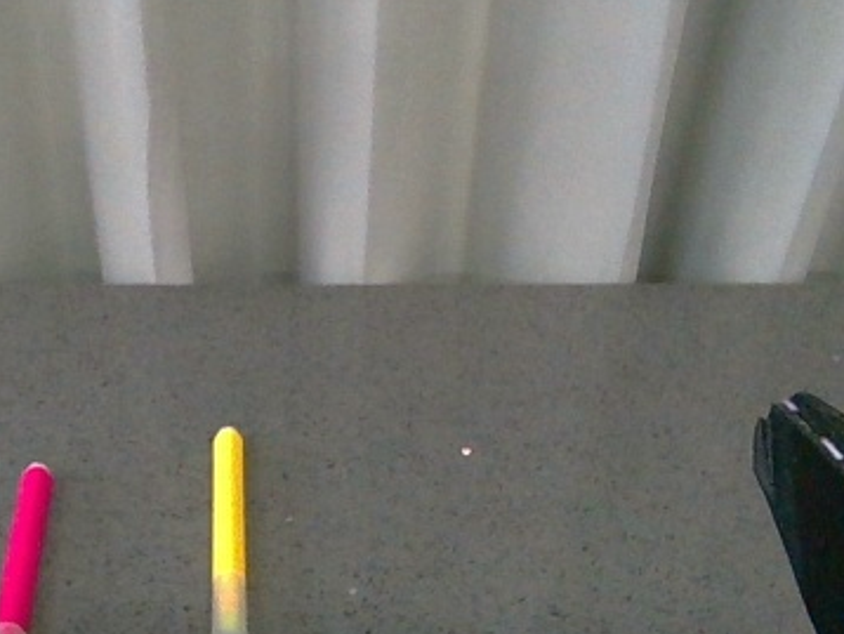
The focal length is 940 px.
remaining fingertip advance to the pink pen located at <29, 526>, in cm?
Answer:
Something like 23.3 cm.
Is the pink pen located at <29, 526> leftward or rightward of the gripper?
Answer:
From what I can see, left.
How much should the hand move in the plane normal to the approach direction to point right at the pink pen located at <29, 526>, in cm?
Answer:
You'd move 13.0 cm to the left and 28.3 cm down.
